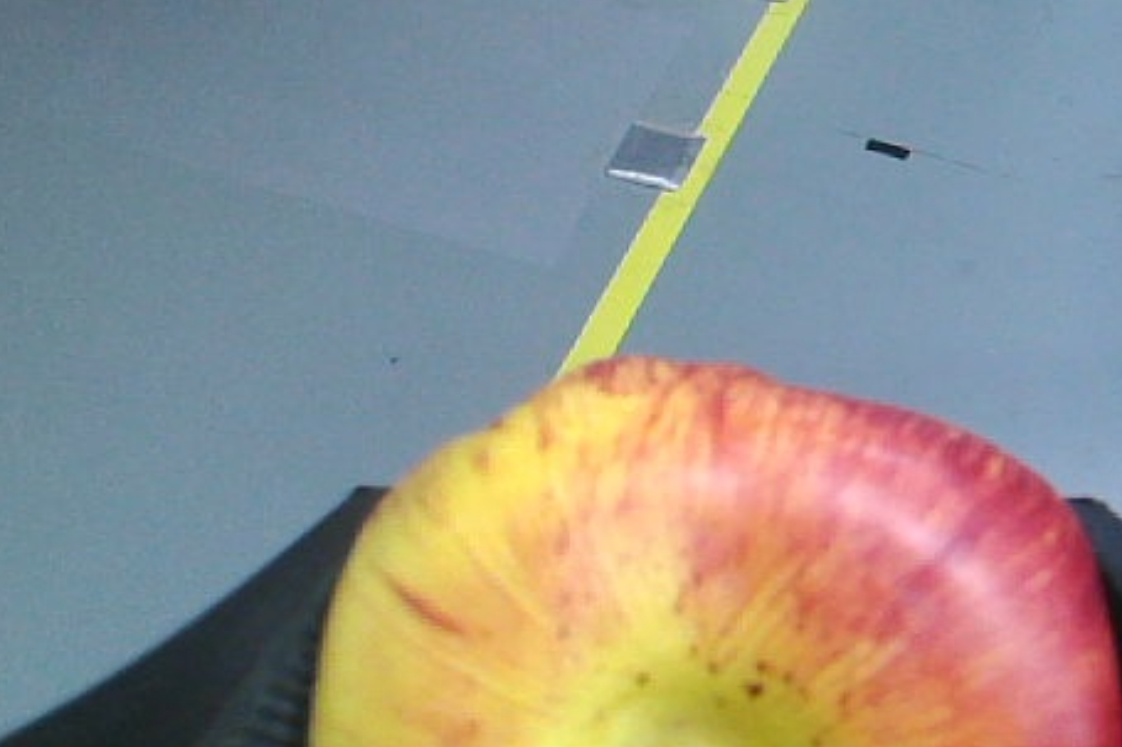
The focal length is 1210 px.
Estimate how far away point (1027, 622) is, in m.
0.10
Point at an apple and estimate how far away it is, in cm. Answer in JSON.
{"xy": [701, 634], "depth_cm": 9.3}
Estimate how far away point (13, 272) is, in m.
1.71
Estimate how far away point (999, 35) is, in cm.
188.7
